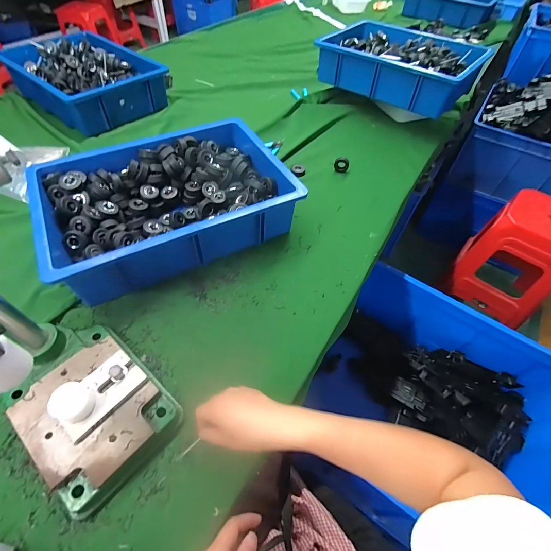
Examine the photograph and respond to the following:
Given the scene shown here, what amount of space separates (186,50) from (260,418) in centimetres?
143.5

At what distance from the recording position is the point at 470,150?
1.280 metres

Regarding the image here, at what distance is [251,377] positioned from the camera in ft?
1.544

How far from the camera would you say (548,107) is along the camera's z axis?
3.563 ft

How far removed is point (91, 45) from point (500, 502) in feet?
4.199

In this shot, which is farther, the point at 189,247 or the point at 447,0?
the point at 447,0

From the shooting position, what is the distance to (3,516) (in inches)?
14.10

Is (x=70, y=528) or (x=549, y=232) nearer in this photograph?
(x=70, y=528)

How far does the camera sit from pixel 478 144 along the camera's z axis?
1.242 metres

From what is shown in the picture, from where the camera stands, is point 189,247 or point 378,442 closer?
point 378,442

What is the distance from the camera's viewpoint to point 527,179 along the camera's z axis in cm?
123.8

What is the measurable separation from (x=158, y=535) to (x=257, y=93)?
3.640ft

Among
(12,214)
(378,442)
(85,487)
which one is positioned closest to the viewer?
(378,442)

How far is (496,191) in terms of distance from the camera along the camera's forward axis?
1309mm

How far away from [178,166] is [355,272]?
415 millimetres

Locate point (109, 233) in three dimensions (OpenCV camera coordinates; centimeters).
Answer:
(-30.3, -7.8, 56.0)

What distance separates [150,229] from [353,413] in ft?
2.417

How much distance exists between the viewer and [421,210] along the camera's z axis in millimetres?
1544

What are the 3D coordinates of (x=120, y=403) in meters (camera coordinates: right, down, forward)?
(-0.202, 0.168, 0.400)

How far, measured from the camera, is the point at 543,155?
116.6 cm

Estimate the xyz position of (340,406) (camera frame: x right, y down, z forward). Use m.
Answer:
(0.190, 0.385, 0.902)

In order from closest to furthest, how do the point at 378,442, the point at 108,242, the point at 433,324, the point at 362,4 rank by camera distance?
the point at 378,442 → the point at 108,242 → the point at 433,324 → the point at 362,4

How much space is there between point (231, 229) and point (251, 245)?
3.31 inches
